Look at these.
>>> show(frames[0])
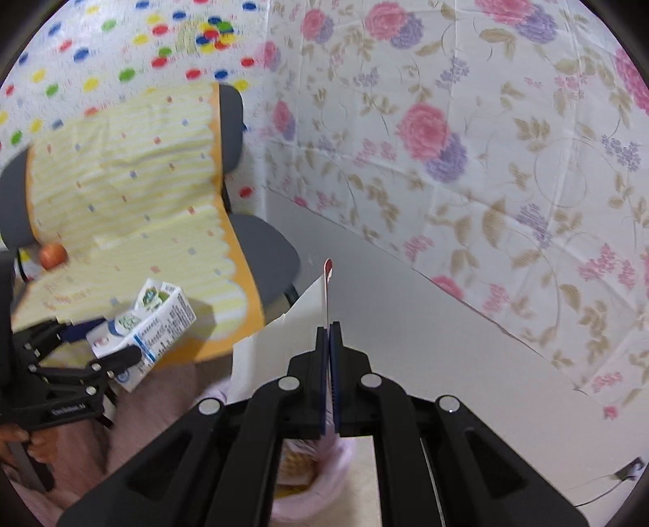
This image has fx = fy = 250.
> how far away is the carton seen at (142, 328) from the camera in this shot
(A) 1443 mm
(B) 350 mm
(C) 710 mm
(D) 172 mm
(D) 172 mm
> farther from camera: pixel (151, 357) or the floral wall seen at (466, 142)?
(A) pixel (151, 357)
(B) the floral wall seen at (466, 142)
(B) the floral wall seen at (466, 142)
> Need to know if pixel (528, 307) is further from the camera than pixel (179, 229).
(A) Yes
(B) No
(B) No
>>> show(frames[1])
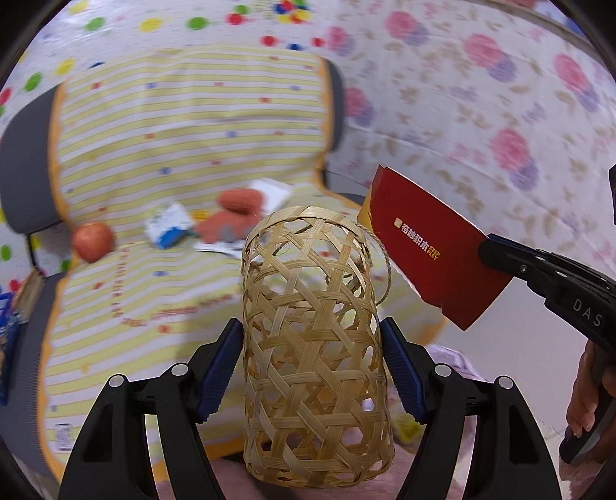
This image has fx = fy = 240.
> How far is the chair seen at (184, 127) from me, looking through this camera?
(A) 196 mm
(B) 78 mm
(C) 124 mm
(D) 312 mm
(D) 312 mm
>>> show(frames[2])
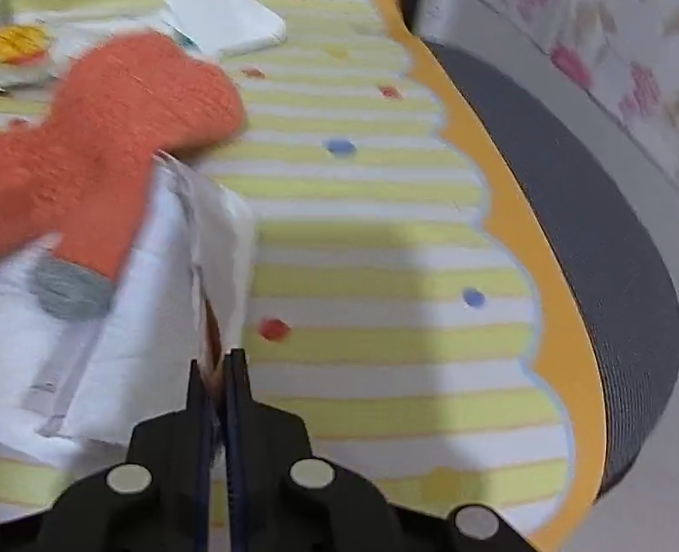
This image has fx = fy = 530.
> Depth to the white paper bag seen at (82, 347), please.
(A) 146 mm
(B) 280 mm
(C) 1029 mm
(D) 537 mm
(A) 146 mm
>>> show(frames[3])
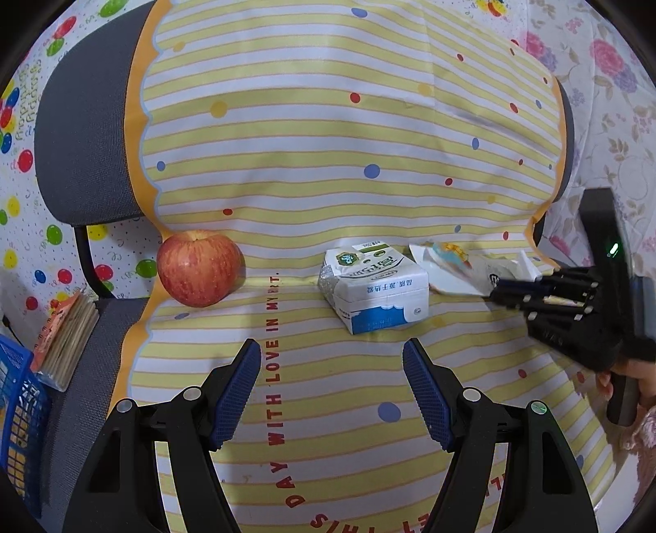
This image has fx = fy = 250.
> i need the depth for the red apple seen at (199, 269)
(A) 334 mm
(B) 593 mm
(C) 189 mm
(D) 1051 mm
(C) 189 mm
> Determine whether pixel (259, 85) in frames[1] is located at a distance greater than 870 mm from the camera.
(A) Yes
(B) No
(B) No
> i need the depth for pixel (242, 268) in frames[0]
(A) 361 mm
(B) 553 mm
(A) 361 mm
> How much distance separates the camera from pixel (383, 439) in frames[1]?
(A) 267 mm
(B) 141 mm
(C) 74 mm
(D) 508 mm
(C) 74 mm
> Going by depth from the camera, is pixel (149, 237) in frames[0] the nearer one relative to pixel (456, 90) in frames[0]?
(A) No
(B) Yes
(A) No
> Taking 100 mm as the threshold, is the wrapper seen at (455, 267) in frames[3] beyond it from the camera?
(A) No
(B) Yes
(B) Yes
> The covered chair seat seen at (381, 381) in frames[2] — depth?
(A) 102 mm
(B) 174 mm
(B) 174 mm
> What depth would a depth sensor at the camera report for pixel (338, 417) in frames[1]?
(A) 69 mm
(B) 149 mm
(A) 69 mm
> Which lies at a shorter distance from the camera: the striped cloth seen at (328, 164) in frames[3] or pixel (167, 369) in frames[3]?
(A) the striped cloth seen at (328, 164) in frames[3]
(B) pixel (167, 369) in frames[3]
(B) pixel (167, 369) in frames[3]
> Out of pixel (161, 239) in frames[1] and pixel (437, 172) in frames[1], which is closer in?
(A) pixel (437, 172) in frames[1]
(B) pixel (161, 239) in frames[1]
(B) pixel (161, 239) in frames[1]
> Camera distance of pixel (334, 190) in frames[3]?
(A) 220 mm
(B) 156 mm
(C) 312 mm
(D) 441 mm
(A) 220 mm
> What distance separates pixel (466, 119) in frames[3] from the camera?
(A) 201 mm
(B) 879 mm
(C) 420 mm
(A) 201 mm
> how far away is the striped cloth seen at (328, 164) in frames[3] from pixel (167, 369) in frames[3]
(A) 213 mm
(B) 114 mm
(A) 213 mm
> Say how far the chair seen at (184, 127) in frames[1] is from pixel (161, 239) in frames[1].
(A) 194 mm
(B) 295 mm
(A) 194 mm
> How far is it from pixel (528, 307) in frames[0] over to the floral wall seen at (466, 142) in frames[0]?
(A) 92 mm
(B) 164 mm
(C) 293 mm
(C) 293 mm
